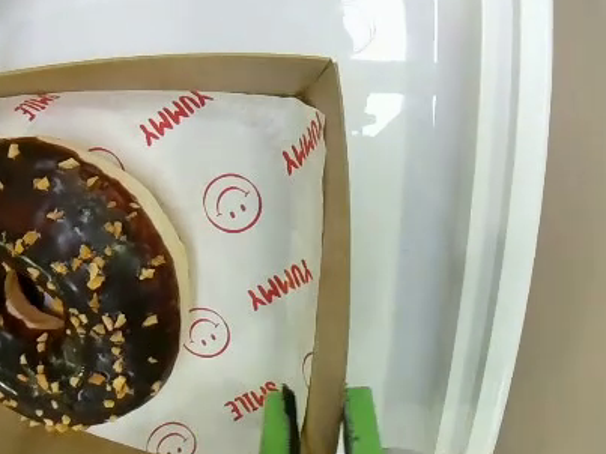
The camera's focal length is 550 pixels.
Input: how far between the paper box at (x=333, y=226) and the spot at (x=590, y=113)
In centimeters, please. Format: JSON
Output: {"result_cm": 9.0}
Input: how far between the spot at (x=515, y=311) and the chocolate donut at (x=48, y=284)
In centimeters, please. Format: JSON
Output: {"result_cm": 12.5}
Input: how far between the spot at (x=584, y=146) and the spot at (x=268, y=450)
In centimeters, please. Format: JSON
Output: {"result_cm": 12.8}
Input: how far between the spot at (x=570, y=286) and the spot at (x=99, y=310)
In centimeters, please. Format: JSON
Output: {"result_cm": 14.6}
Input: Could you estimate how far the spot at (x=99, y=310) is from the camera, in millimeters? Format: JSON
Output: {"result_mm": 133}
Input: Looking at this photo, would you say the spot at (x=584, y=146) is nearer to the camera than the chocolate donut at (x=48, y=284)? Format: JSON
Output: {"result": false}
